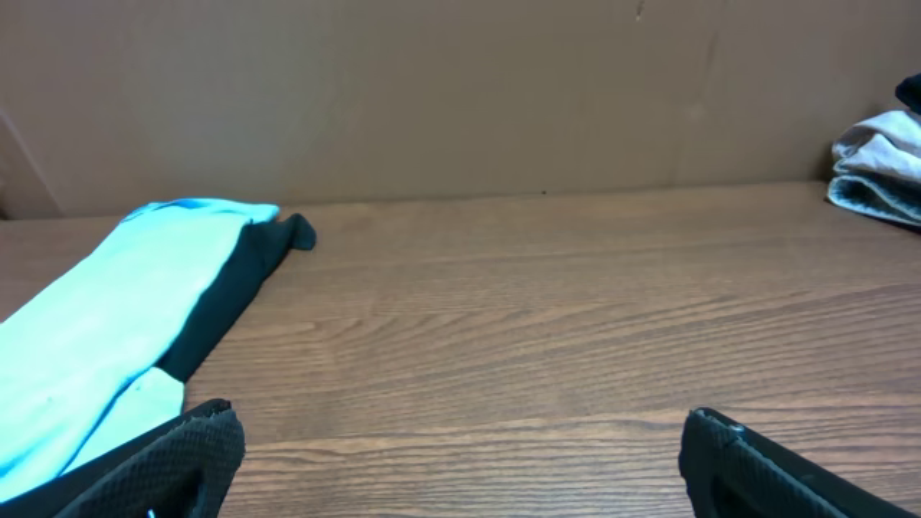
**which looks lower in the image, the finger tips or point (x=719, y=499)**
Point (x=719, y=499).

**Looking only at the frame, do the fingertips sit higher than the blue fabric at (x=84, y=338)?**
No.

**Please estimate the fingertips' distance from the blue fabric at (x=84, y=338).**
About 384 millimeters.

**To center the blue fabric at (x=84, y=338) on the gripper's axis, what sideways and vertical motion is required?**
286 millimeters left and 135 millimeters down.

